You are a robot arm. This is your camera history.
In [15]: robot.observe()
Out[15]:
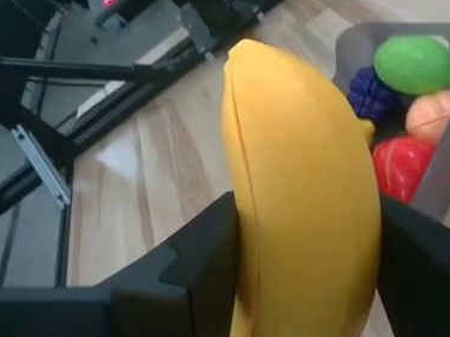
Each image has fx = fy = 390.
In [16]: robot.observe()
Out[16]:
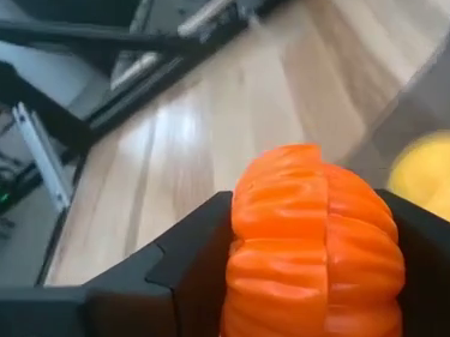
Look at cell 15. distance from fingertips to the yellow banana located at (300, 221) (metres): 0.028
